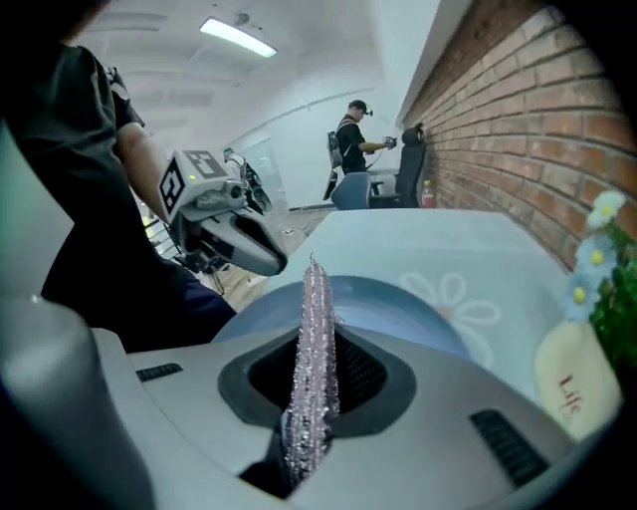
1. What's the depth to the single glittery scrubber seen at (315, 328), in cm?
7.5 cm.
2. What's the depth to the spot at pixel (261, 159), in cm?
308.8 cm.
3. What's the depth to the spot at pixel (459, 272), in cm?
18.0 cm.
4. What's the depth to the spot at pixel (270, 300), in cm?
17.9 cm.
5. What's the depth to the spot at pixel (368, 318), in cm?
15.8 cm.
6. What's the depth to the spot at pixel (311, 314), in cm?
8.4 cm.
